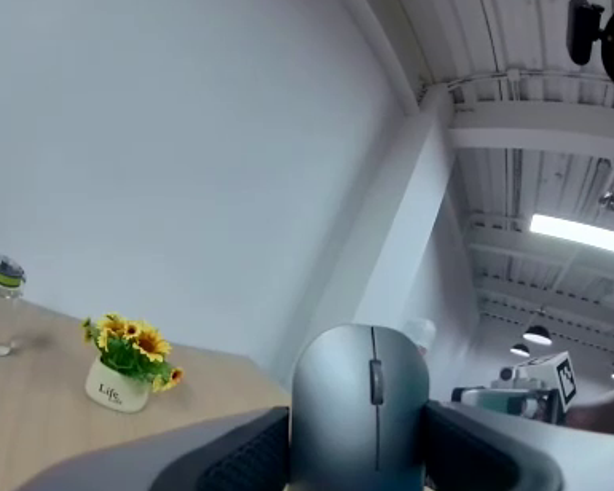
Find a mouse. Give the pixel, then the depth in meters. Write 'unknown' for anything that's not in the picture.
<358, 459>, 0.06 m

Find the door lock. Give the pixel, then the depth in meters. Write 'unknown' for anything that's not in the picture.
unknown

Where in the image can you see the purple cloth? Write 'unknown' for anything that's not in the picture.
unknown

